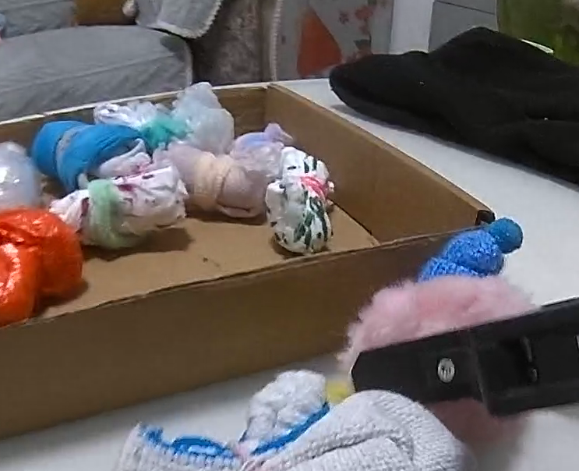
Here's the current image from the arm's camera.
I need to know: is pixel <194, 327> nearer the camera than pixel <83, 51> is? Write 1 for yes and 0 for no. 1
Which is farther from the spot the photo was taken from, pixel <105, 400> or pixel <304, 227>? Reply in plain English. Pixel <304, 227> is farther.
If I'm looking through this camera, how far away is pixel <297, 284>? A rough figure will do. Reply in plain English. 0.19 metres or so.
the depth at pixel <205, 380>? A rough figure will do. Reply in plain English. Looks like 0.20 metres.
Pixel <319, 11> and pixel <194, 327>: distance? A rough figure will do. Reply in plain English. Best guess: 1.55 metres.
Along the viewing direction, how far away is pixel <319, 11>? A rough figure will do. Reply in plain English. The depth is 1.57 metres.
